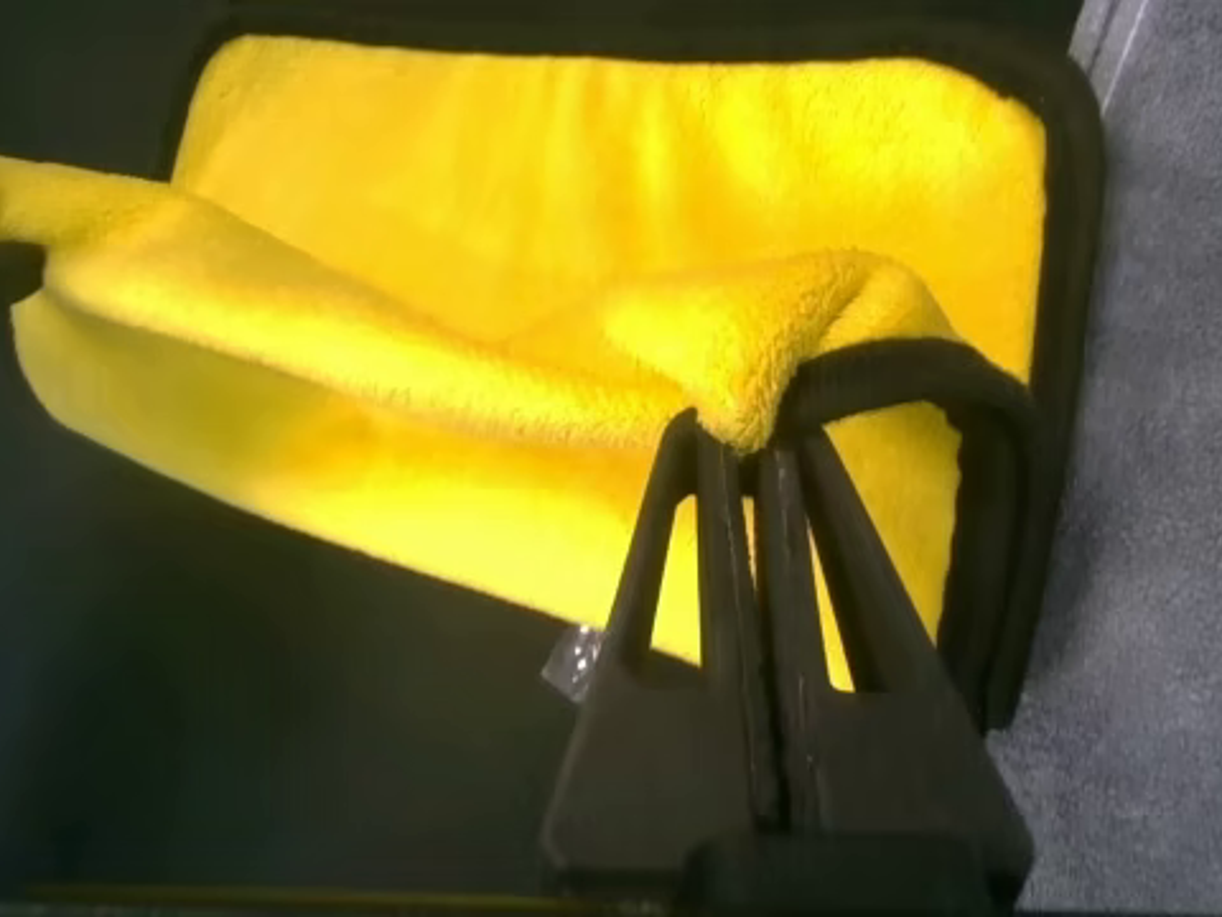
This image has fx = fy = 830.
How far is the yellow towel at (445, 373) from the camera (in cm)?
23.8
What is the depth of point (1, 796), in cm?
30.0
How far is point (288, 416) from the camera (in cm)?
22.8
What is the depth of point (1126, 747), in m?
0.164
